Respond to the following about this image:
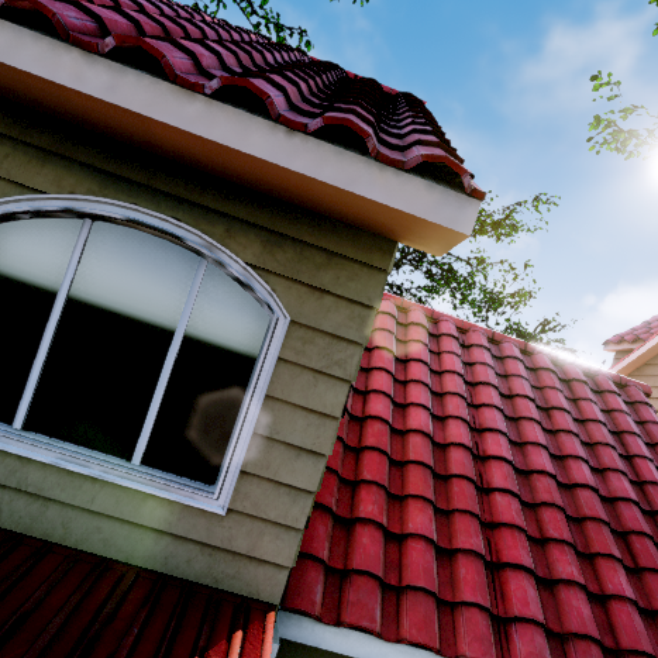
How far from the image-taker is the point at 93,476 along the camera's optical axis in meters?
2.68

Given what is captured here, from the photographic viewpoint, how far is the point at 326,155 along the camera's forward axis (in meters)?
2.50

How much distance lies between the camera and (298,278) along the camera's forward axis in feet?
9.53

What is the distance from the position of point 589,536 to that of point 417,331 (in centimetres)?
323

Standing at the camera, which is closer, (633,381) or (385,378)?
(385,378)

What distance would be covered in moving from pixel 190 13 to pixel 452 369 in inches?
203

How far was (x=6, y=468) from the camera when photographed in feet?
8.64

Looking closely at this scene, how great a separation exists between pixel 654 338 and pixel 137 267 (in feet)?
34.7

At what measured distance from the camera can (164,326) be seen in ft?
9.37

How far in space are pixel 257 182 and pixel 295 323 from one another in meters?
0.88

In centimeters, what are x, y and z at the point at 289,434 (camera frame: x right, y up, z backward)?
(-25, -68, -282)

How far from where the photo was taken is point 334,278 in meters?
2.93

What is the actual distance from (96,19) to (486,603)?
5014 millimetres

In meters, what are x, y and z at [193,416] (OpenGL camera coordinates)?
(-0.86, -0.56, -2.82)

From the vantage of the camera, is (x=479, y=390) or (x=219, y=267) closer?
(x=219, y=267)

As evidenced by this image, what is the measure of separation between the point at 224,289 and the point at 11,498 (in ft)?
5.92

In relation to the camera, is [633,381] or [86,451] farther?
[633,381]

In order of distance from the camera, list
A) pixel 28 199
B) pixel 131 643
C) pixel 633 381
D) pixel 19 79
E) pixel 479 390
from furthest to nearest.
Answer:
pixel 633 381 → pixel 479 390 → pixel 28 199 → pixel 19 79 → pixel 131 643

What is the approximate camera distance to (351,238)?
2.97m

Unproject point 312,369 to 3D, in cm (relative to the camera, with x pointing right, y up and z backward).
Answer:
(-11, -27, -288)

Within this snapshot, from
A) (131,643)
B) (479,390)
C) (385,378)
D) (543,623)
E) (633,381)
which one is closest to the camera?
(131,643)

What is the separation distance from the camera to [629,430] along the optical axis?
624 centimetres

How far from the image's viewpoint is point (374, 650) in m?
3.35
